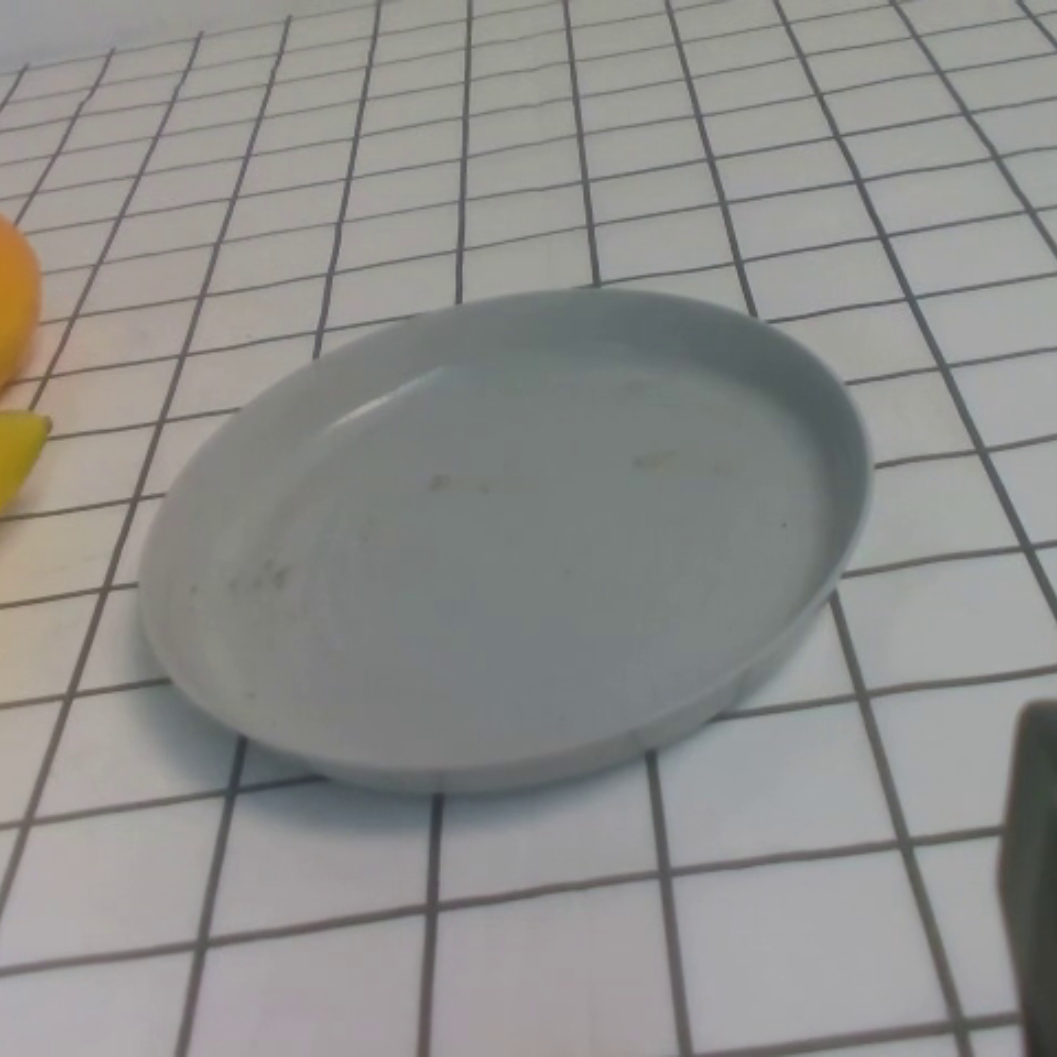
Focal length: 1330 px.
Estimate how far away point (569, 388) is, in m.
0.407
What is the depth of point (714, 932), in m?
0.262
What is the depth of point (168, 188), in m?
0.573
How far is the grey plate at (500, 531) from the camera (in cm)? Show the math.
True size ≈ 18.6 cm
Opposite edges: (144, 624), (870, 462)
Size in pixels = √((870 − 144)² + (624 − 462)²) = 744 px
Distance from the camera = focal length × true size ÷ size in pixels = 1330 × 18.6 ÷ 744 = 33.3 cm
